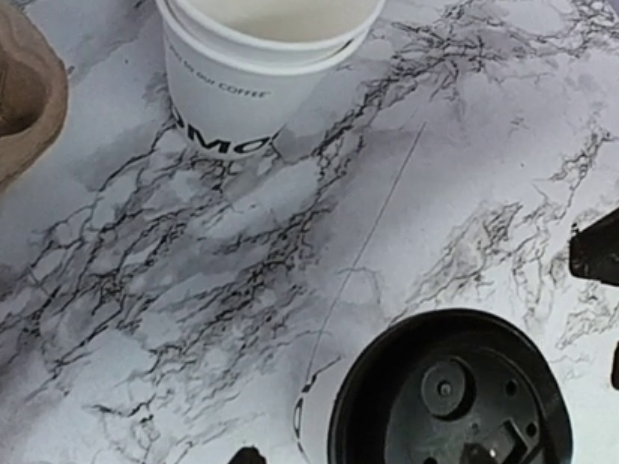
viewer distance to the point at column 260, row 126: 22.8 centimeters
viewer distance to the point at column 114, row 200: 25.2 centimeters
viewer distance to the point at column 347, row 382: 14.9 centimeters
viewer distance to the point at column 472, row 140: 32.9 centimeters
viewer distance to the point at column 568, row 392: 29.6 centimeters
